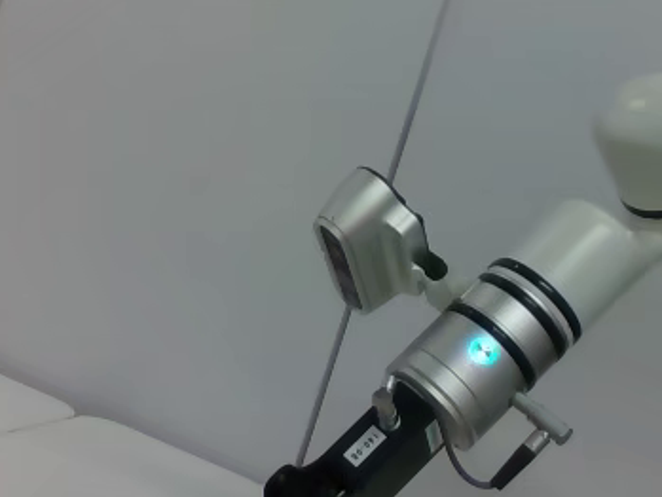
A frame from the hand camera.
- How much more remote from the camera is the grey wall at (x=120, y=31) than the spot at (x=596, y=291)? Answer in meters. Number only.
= 0.315
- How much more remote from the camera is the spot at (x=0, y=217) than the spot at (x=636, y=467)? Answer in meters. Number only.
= 0.142
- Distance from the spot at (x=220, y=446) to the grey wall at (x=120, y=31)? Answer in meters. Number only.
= 0.340
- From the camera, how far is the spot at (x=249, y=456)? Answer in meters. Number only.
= 0.885
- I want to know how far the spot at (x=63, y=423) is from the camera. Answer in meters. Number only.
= 0.859
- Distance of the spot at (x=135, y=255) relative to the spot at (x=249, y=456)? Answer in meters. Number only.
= 0.182
